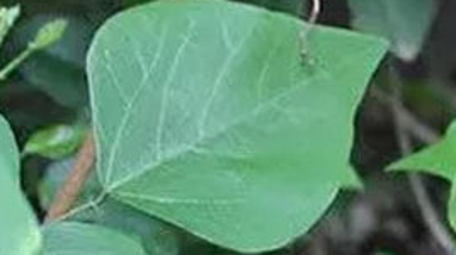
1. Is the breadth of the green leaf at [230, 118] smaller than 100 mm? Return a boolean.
True
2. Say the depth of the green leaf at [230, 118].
957 mm
